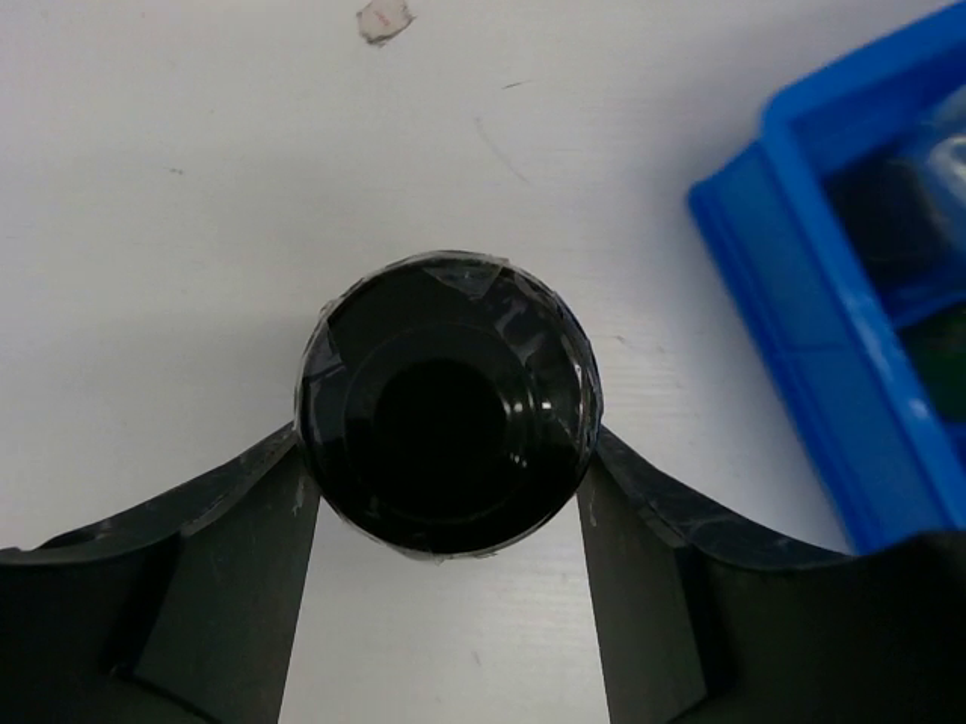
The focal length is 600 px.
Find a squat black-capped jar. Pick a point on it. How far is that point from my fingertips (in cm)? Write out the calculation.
Where the fingertips would meet: at (450, 434), depth ≈ 14.9 cm
Squat black-capped jar: at (447, 398), depth ≈ 10.6 cm
Forward = object depth − fingertip depth = 10.6 − 14.9 = -4.3 cm
Right of the fingertips ≈ 0.1 cm
Down from the fingertips ≈ -1.1 cm
Total distance = √(forward² + right² + down²) = √((-4.3)² + 0.1² + (-1.1)²) = 4.4 cm
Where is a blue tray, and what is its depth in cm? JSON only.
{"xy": [886, 459], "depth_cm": 21.9}
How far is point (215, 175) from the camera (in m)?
0.294
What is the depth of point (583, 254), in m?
0.291
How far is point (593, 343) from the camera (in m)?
0.290
